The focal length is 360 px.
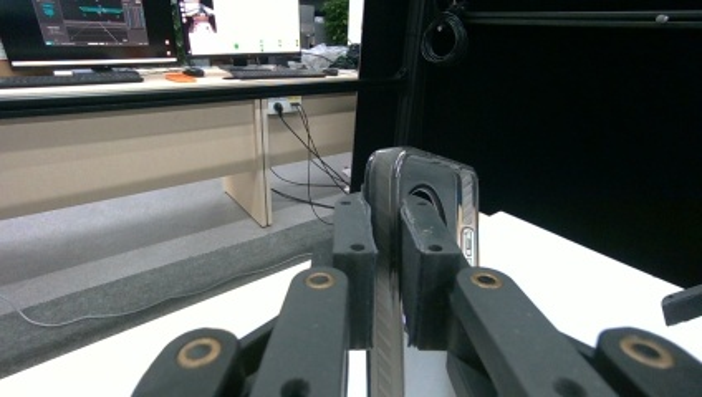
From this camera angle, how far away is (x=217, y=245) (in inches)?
68.58

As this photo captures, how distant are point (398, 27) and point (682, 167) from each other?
1.01m

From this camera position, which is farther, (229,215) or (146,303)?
(229,215)

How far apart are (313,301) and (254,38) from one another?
78.79 inches

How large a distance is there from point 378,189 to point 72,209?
247.5 centimetres

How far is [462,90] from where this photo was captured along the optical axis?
134.7 cm

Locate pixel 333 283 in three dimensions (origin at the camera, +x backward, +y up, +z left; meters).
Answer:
(-0.070, -0.017, 0.003)

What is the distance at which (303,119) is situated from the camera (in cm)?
171.2

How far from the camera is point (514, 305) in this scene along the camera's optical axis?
0.206ft

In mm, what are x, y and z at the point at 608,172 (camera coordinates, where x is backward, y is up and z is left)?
(-1045, 75, -762)

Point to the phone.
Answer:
[431, 194]

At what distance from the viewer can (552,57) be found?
1095 mm

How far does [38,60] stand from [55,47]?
0.08 metres

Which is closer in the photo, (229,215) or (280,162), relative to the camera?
(280,162)

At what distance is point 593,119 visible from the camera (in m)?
1.05

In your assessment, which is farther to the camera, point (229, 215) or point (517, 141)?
point (229, 215)

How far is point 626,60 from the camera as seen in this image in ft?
3.15

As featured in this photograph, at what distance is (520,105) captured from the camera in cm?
119.6
